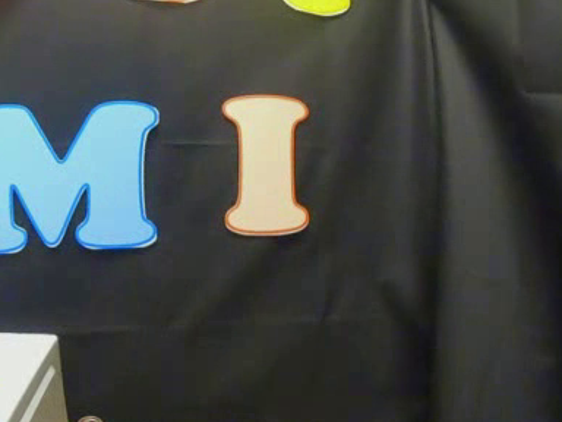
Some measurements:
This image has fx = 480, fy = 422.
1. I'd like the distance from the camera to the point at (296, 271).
0.897 m
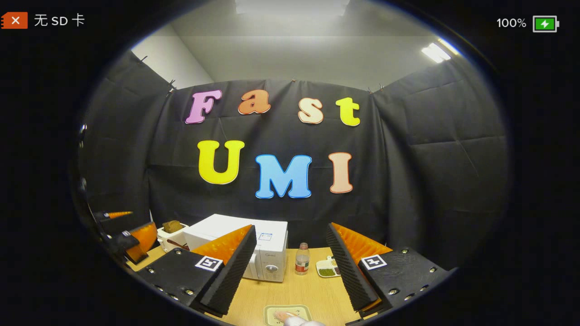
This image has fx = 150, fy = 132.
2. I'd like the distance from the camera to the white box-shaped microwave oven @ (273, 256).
0.390 m
